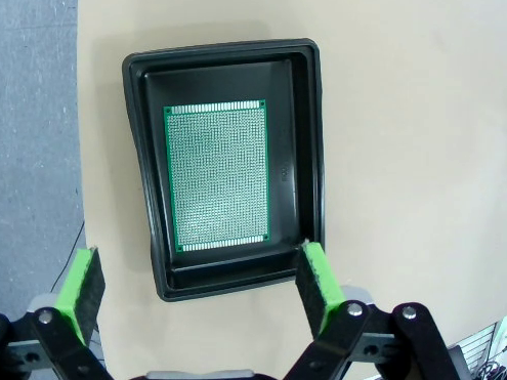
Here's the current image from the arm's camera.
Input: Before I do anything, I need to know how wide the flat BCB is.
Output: about 8 cm
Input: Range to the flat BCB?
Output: about 29 cm
